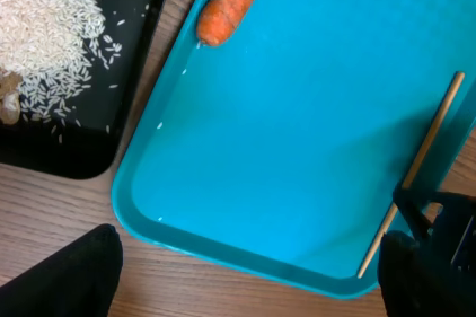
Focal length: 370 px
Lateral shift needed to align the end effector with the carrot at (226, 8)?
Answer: 1.9 cm to the left
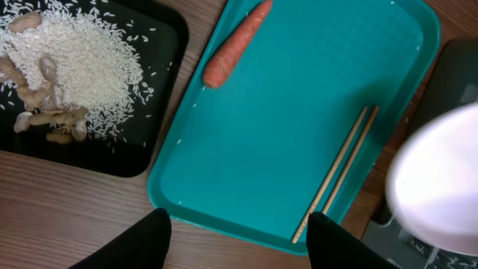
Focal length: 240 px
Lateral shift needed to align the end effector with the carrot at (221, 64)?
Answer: 2.1 cm to the left
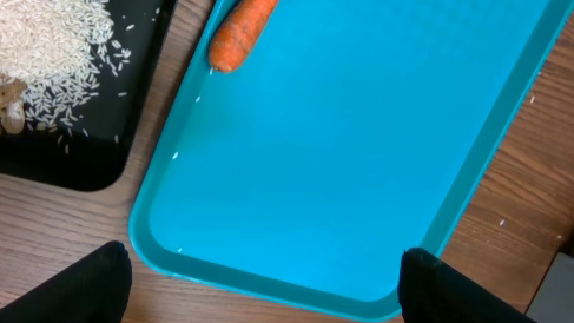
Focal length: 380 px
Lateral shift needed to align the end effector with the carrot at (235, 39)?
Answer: 2.2 cm to the left
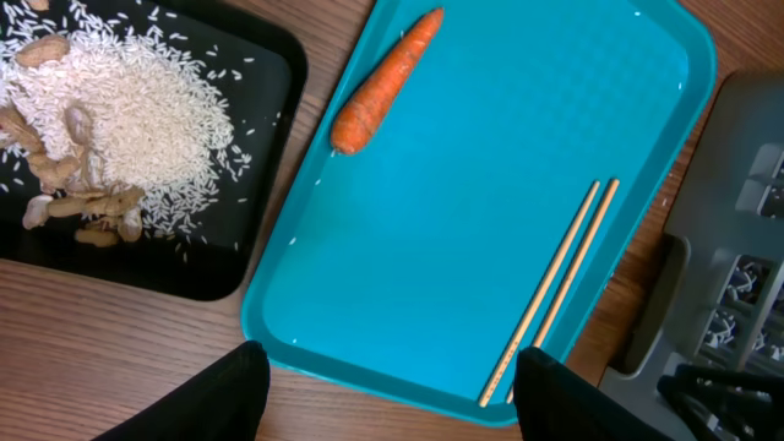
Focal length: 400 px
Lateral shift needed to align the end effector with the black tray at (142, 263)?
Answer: 17.9 cm to the left
